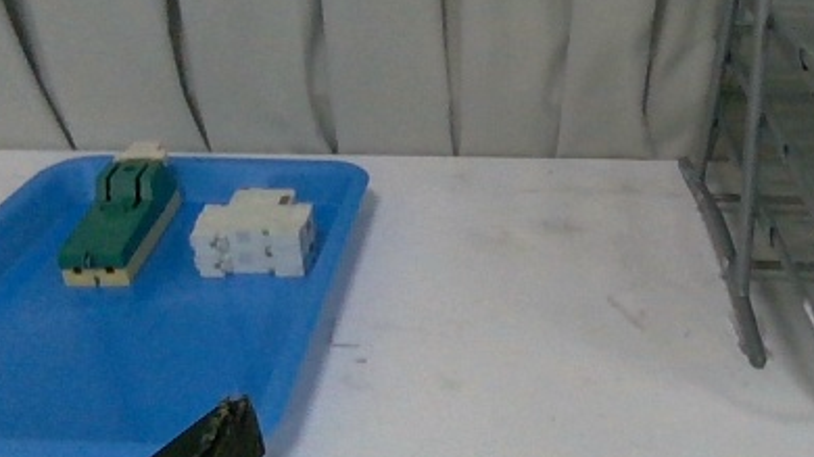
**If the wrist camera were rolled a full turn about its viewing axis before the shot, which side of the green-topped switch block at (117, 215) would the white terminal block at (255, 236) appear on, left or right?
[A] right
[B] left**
[A]

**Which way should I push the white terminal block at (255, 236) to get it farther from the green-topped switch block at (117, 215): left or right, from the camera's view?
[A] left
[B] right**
[B]

